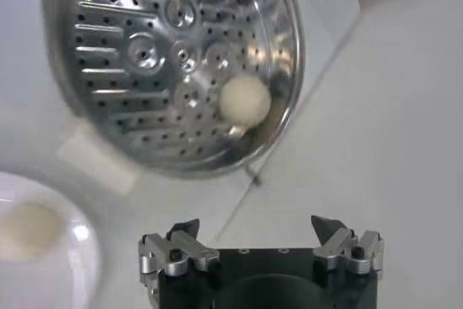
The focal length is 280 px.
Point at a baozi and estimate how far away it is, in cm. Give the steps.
Position in the image: (244, 100)
Edge pixels: (233, 124), (257, 77)
Size in the image = sqrt((257 - 233)**2 + (124 - 77)**2) = 53 px
Real size ~ 7.4 cm
Distance from the camera = focal length * real size / size in the image = 280 * 7.4 / 53 = 39.1 cm
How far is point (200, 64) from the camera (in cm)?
37.3
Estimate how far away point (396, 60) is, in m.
0.58
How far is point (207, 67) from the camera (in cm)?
37.9
